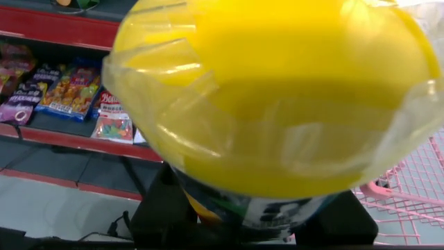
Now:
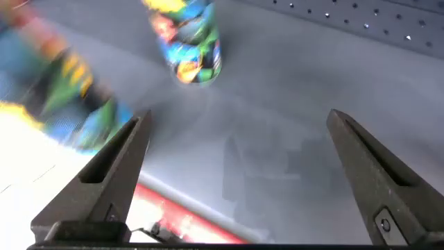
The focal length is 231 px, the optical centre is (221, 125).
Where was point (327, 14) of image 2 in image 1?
out of view
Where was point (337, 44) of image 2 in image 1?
out of view
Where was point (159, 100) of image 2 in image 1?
out of view
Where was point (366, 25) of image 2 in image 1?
out of view
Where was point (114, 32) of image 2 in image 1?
out of view
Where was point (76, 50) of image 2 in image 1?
out of view
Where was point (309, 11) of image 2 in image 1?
out of view
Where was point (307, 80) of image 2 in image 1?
out of view
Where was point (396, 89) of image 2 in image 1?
out of view
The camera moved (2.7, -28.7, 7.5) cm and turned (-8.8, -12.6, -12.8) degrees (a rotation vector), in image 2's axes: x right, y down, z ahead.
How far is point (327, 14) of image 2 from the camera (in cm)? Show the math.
In image 1: out of view, so can't triangulate
Depth by eye ~ 31.1 cm
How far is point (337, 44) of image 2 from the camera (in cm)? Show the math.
In image 1: out of view, so can't triangulate
Depth by eye ~ 31.0 cm
